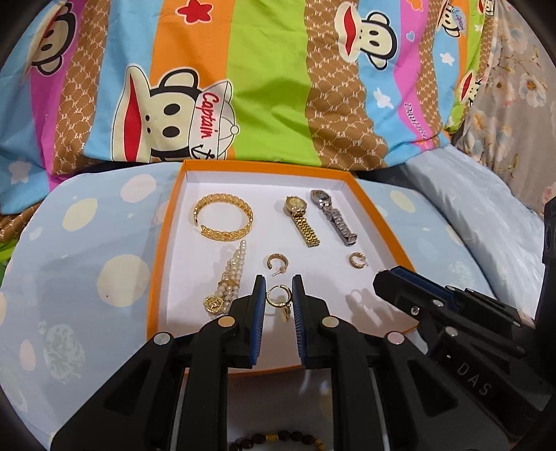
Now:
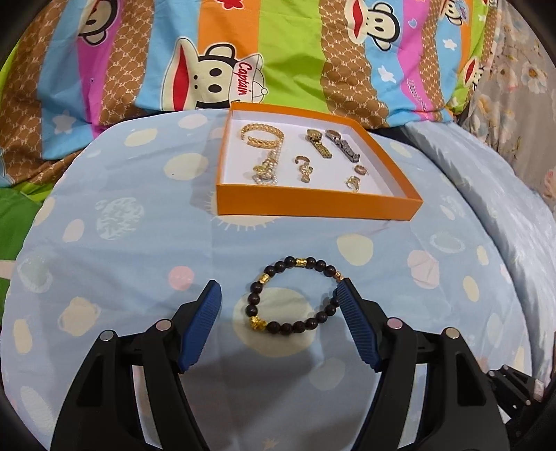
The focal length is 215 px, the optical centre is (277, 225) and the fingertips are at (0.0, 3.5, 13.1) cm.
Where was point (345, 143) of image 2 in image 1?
[337, 215]
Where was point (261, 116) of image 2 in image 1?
[224, 177]
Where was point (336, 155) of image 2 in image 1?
[326, 236]
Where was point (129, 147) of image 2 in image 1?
[66, 231]
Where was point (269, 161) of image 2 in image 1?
[227, 284]
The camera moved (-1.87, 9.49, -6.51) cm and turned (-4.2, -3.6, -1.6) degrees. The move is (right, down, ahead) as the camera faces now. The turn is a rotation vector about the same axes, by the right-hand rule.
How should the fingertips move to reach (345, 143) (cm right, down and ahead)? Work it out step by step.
Match in image 1: (337, 215)
Lens distortion: too large to triangulate
Estimated depth ≈ 28.7 cm
Right of the camera ≈ 9.9 cm
Down from the camera ≈ -11.9 cm
Offset = (right, down, depth) - fingertips = (9.9, -11.9, 28.7) - (0.0, 3.5, 13.1) = (9.9, -15.4, 15.6) cm
Would the fingertips close on that exact spot? no
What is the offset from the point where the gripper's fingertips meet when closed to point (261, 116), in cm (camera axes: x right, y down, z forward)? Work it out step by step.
Match in image 1: (224, 177)
Lens distortion: too large to triangulate
Estimated depth ≈ 30.0 cm
Right of the camera ≈ -2.4 cm
Down from the camera ≈ -16.8 cm
Offset = (right, down, depth) - fingertips = (-2.4, -16.8, 30.0) - (0.0, 3.5, 13.1) = (-2.4, -20.3, 16.9) cm
Would the fingertips close on that exact spot? no
